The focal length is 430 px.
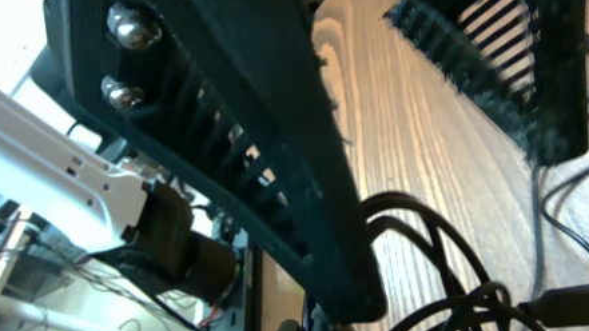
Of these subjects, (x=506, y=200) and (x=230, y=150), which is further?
(x=506, y=200)

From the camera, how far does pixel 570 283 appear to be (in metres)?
0.252

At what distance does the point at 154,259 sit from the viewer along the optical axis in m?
0.380

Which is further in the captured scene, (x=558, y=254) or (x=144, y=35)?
(x=558, y=254)

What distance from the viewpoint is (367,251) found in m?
0.071

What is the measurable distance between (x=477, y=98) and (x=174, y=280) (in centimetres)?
34.2

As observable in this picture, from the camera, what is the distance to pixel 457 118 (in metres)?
0.390

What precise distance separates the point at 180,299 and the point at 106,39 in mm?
406

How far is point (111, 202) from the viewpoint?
35.3cm

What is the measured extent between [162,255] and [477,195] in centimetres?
27.2

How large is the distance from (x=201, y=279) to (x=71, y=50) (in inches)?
14.95

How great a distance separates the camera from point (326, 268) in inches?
2.91

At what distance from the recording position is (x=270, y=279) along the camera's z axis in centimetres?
46.3

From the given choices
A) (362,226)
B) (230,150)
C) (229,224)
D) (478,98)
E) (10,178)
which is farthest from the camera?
(229,224)

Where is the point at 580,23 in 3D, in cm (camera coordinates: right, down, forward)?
(7.2, -3.6, 10.5)

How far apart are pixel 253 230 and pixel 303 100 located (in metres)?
0.033

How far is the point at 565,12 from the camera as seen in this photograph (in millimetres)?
106

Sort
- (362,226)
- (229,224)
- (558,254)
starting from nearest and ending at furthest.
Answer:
1. (362,226)
2. (558,254)
3. (229,224)

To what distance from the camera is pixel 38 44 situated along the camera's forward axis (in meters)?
2.752

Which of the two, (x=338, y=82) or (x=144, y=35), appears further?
(x=338, y=82)

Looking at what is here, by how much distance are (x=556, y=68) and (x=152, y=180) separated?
351mm

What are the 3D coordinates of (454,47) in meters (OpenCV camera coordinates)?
(0.051, -0.037, 0.135)

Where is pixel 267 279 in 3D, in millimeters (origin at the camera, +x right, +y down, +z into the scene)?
(-28, 124, 467)
